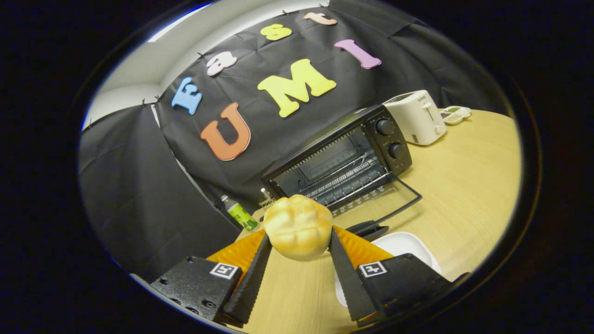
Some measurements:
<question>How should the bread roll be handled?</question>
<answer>Gently, without squashing it.</answer>
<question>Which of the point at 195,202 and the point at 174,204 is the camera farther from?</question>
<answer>The point at 195,202</answer>
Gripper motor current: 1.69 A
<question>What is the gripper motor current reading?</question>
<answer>The gripper motor current is 1.69 A.</answer>
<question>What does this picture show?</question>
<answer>A fisheye view of a gripper at a wooden table with a toaster oven and a white appliance, in front of a black curtain with colourful letters on it.</answer>
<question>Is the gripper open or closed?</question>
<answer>It is partly open, with its fingers on either side of a bread roll.</answer>
